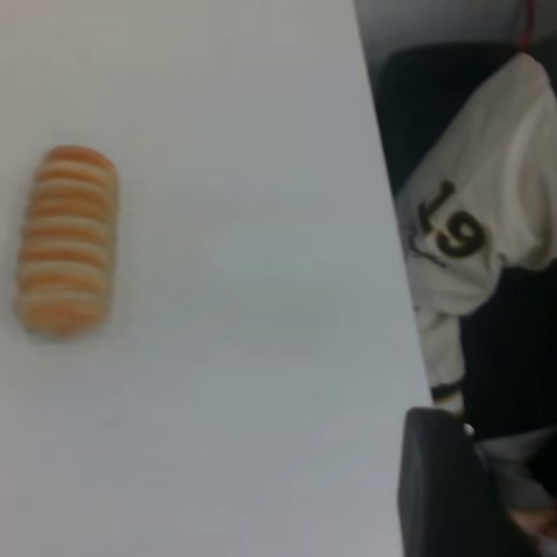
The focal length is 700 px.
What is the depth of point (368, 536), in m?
0.471
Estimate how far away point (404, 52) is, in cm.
74.3
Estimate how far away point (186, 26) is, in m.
0.643
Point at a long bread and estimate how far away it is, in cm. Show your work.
Pixel: (67, 240)
Edges: (59, 338), (76, 146)
Span in the image = √((76 − 59)² + (338 − 146)²) = 193 px
Actual span ≈ 14.1 cm
Depth = focal length × actual span ÷ span in the image = 700 × 14.1 ÷ 193 = 51.1 cm
